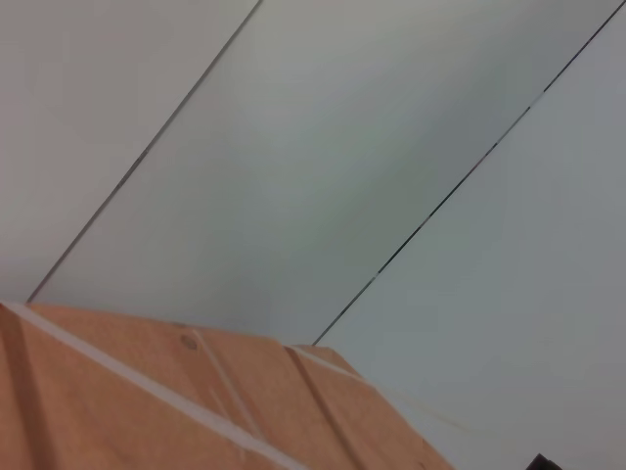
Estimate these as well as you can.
The range from the camera to pixel (564, 187) is 73.2 centimeters.
The range from the camera to pixel (471, 71) is 73.6 centimeters.
The range from the camera to pixel (432, 131) is 76.0 centimeters.
The range from the camera to pixel (624, 450) is 65.3 centimeters.
